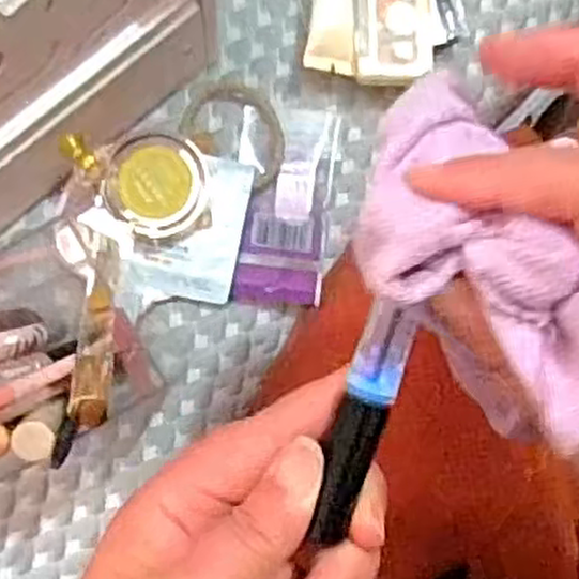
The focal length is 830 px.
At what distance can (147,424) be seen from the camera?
407 mm

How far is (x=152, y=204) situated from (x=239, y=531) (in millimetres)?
210

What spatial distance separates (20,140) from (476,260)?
0.23 metres

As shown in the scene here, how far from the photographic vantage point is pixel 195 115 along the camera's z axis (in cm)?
42.7

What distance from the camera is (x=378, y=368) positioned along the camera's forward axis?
0.788 ft

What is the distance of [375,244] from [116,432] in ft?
0.78

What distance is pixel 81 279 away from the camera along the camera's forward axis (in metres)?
0.41

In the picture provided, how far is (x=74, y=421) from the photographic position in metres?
0.30

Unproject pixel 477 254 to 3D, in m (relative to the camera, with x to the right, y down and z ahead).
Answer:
(0.048, -0.008, 0.210)

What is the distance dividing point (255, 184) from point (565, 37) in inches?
8.25

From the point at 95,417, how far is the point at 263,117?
0.18 m

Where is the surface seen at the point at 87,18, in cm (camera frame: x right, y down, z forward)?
(-7.8, -10.4, 34.1)

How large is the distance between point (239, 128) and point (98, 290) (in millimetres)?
107

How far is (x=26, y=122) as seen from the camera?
0.36 meters

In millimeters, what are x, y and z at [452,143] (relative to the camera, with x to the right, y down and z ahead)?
(45, -39, 233)

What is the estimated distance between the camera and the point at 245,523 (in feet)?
0.75

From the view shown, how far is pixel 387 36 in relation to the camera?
41.4cm

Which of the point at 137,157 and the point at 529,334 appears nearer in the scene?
the point at 529,334

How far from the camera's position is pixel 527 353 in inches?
8.23
